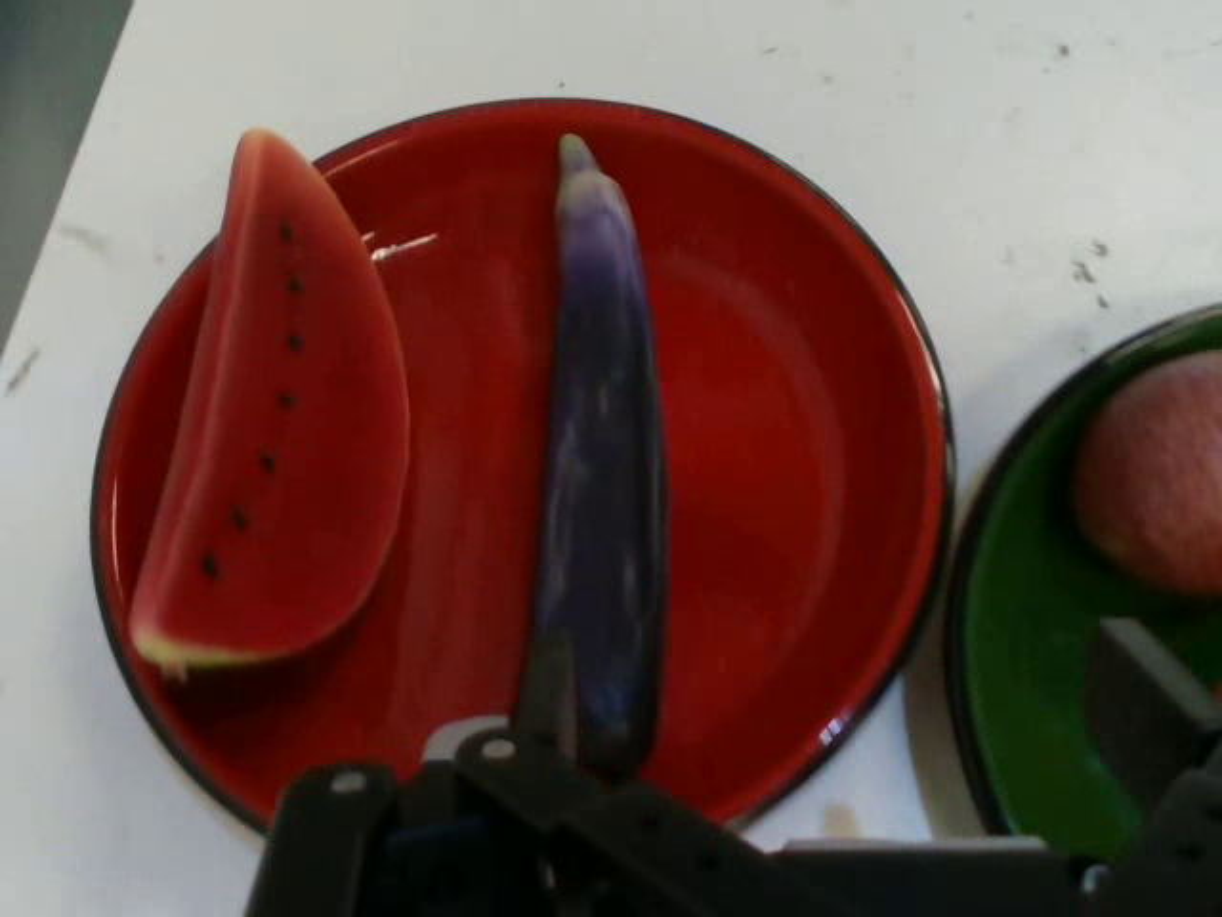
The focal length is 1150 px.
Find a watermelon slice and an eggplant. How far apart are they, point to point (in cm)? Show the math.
Watermelon slice: pixel (275, 409), depth ≈ 30.8 cm
Eggplant: pixel (602, 459), depth ≈ 31.9 cm
Offset across the image ≈ 8.8 cm
Depth offset = 31.9 - 30.8 = 1.1 cm
Distance = √(offset across the image² + depth offset²) = √(8.8² + 1.1²) = 8.9 cm
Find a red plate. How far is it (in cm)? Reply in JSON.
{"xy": [804, 421], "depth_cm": 35.6}
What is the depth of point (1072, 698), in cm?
31.5
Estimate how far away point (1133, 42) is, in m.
0.411
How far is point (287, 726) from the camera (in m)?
0.327
